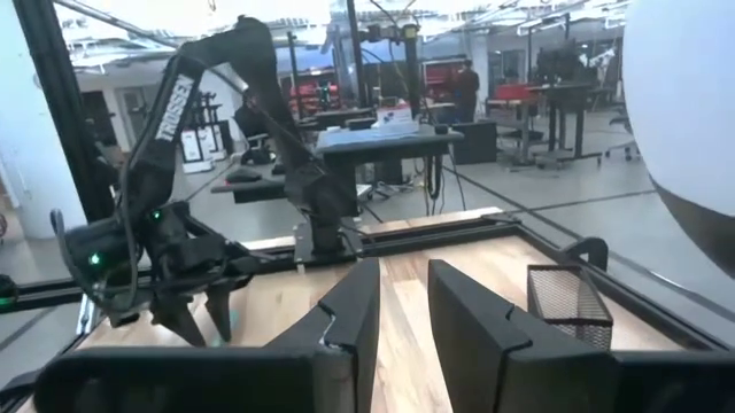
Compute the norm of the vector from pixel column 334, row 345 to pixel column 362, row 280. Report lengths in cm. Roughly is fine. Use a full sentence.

The estimated distance from pixel column 362, row 280 to pixel column 334, row 345 is 3 centimeters.

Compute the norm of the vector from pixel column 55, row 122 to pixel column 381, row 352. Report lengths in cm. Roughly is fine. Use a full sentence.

The estimated distance from pixel column 381, row 352 to pixel column 55, row 122 is 57 centimeters.

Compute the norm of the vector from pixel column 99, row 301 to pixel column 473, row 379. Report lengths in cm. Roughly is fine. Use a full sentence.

The estimated distance from pixel column 473, row 379 to pixel column 99, row 301 is 47 centimeters.

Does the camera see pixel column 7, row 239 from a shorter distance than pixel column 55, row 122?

nope

